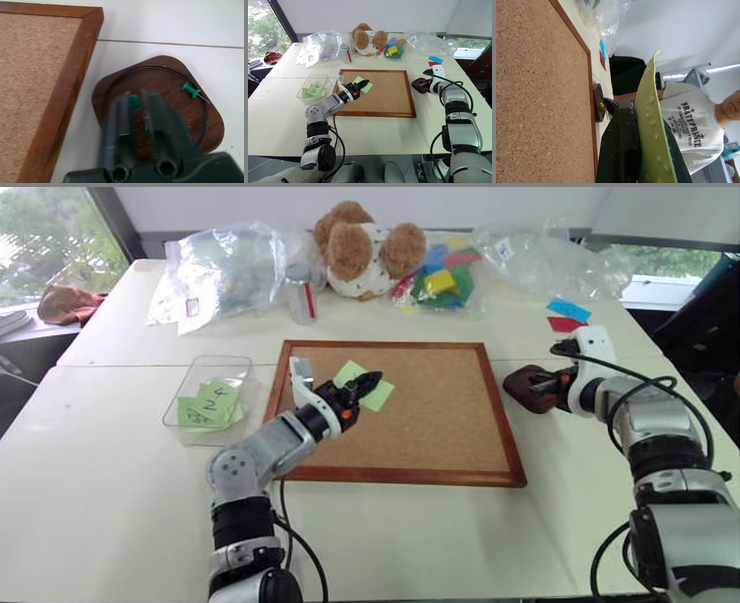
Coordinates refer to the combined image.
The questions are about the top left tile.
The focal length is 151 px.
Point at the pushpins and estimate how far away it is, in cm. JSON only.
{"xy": [194, 92], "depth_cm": 13.1}
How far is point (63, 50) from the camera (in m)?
0.145
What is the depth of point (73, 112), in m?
0.130
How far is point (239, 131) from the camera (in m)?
0.125
